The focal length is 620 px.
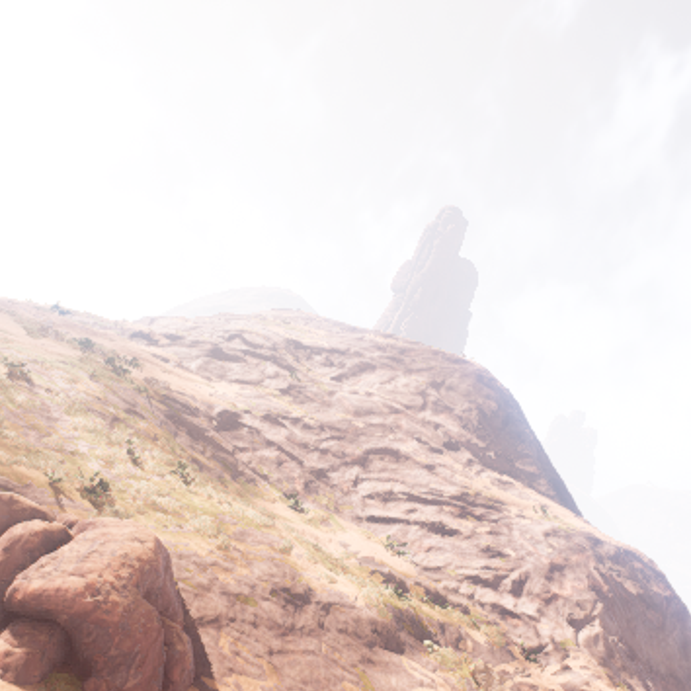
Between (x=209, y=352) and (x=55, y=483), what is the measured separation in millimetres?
23677

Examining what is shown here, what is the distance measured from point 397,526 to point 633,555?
15455mm

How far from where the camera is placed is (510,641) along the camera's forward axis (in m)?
22.1

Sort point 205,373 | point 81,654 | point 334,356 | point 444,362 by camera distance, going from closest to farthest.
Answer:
point 81,654 < point 205,373 < point 334,356 < point 444,362

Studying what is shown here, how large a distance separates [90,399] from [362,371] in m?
25.9

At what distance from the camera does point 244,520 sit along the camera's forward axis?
62.4ft

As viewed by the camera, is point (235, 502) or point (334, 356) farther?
point (334, 356)

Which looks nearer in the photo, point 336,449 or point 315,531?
point 315,531

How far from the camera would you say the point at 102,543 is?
12.4 metres

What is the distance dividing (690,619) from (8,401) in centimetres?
3546

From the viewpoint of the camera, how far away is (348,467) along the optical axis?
3149cm

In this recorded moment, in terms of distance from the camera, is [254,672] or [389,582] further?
[389,582]

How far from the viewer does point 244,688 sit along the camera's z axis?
12.7m

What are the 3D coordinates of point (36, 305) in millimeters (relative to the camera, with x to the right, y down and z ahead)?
(-17377, -1928, 36188)

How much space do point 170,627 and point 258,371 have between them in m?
27.1

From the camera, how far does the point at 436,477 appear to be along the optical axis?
33394mm

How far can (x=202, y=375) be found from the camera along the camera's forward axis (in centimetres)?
3622

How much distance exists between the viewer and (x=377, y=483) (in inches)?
1222

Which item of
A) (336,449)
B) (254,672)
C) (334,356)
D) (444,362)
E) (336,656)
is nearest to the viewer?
(254,672)

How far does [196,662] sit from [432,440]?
28.1 meters

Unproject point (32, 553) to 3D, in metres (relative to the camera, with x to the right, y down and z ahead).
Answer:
(-6.25, 4.19, 12.02)

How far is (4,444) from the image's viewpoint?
53.9ft

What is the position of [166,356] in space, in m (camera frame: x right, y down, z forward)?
(-10.18, 0.89, 36.15)
